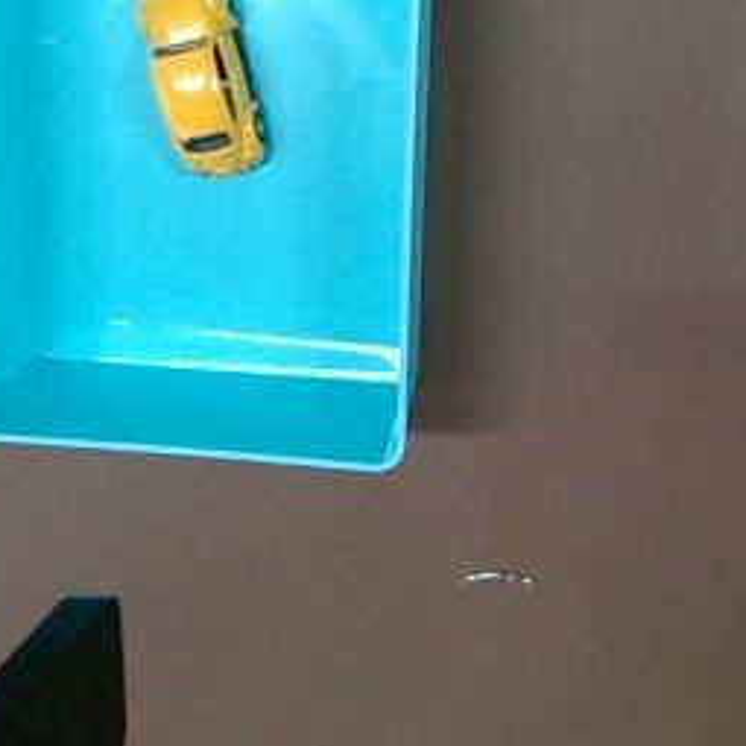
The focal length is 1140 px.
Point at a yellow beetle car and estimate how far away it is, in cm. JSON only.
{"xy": [200, 71], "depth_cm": 58.7}
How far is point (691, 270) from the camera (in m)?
0.624
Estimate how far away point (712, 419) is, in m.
0.644
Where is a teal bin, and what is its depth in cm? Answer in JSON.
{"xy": [115, 296], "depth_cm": 64.6}
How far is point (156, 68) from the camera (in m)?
0.589
